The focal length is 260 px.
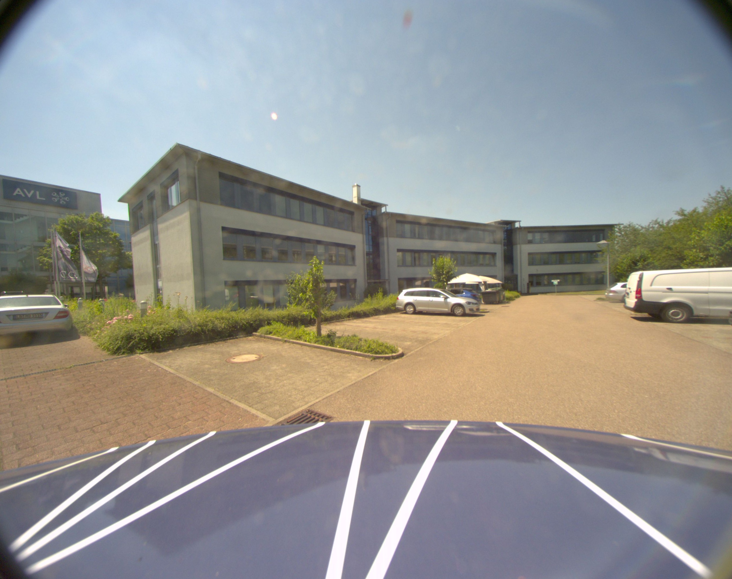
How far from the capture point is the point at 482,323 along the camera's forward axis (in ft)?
37.2

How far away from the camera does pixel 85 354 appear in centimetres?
677

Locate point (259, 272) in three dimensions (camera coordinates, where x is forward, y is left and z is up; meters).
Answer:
(16.92, 7.12, 1.27)

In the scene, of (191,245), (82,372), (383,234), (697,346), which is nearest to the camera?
(82,372)

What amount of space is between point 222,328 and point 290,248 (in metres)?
12.0

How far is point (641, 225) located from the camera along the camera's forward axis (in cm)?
3154

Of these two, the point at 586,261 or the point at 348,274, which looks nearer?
the point at 348,274

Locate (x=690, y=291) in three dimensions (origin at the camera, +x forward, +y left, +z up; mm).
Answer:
(8682, -10922, 29)

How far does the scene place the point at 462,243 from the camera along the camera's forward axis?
3316cm

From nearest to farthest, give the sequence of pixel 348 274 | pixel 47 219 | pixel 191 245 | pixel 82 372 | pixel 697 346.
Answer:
pixel 82 372 < pixel 697 346 < pixel 191 245 < pixel 348 274 < pixel 47 219

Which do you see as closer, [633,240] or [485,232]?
[633,240]

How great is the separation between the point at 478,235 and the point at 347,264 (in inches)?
816

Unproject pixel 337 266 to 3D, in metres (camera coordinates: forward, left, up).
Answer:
(22.66, 2.69, 2.25)

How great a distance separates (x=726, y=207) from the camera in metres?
19.8

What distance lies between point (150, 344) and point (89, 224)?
35212mm

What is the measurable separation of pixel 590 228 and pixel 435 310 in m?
40.6

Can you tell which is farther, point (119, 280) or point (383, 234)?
point (119, 280)

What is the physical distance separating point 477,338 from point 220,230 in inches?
582

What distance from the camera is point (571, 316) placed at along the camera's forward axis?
12.4m

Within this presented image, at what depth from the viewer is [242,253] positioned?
16197 millimetres

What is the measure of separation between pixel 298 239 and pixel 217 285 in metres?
6.74

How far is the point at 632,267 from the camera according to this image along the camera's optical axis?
18699mm

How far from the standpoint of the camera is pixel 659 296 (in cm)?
907
